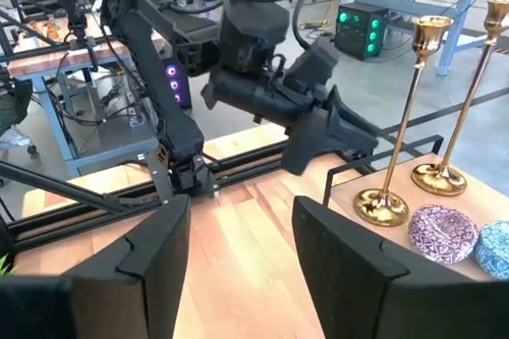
Is the blue patterned tin at (508, 246) at a distance of less than 900 mm from the tips of the gripper fingers? Answer: Yes
the move, not forward, that aims the claw at the pink patterned round tin at (443, 231)? Answer: Right: 236 mm / down: 147 mm
How far forward, along the gripper's axis, is the pink patterned round tin at (443, 231) from the tips of the jaws? Answer: 207 mm
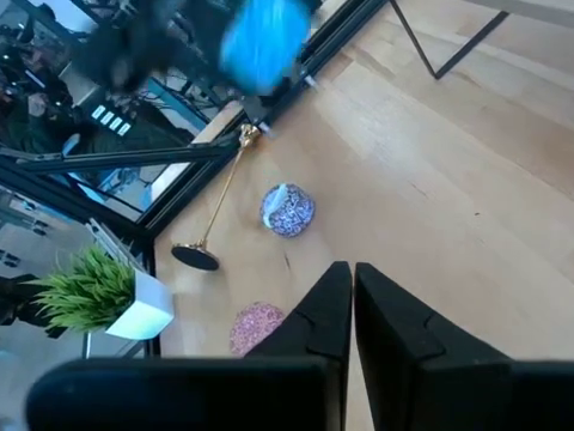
Is the gold holder at (191, 253) at a distance of less than 840 mm from the tips of the gripper fingers? Answer: Yes
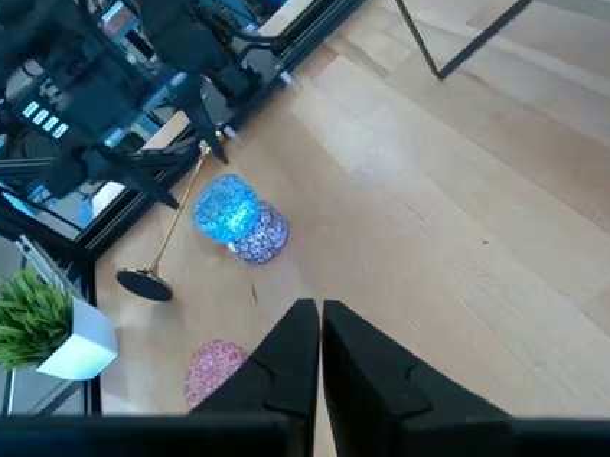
Is the gold holder at (142, 280) at a distance of less than 200 mm from the tips of the gripper fingers? Answer: No
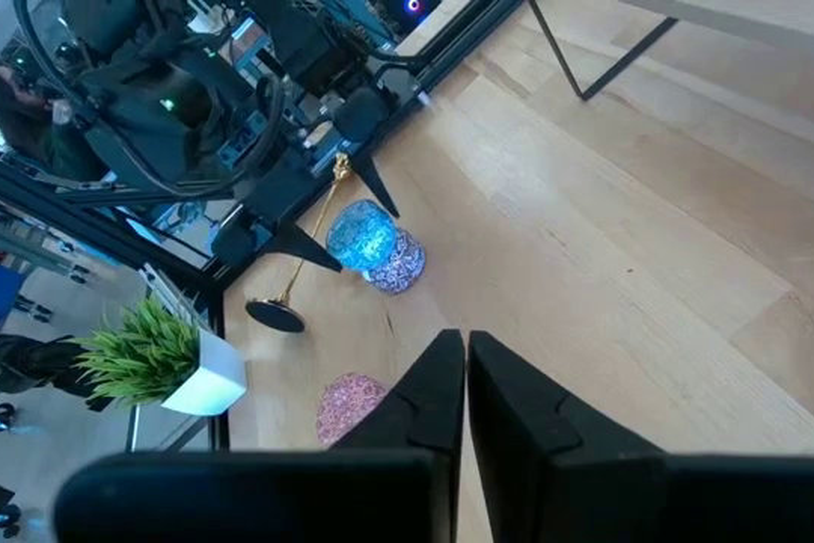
Is the gold holder at (272, 311) at a distance of less than 200 mm from the tips of the gripper fingers? Answer: No
